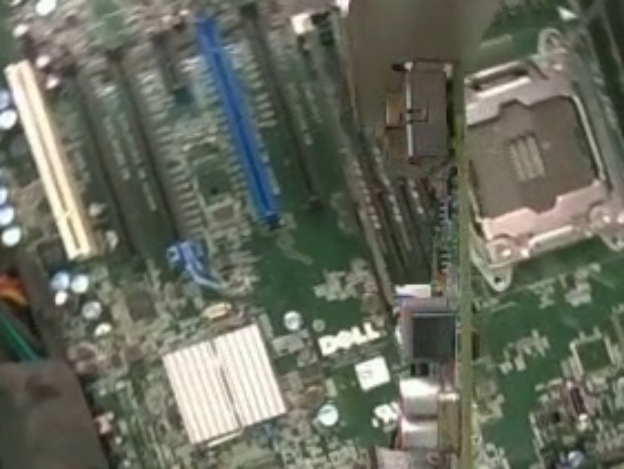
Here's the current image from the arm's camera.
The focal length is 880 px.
Tell me the distance from the viewpoint to the surface at <340, 378>. Roughly is fine.
about 384 millimeters
How far off is the surface at <534, 132> from whoever took this picture? Roughly is fine.
about 390 millimeters
how far between the surface at <254, 50> and the surface at <87, 418>
Roughly is fine.
about 173 millimeters
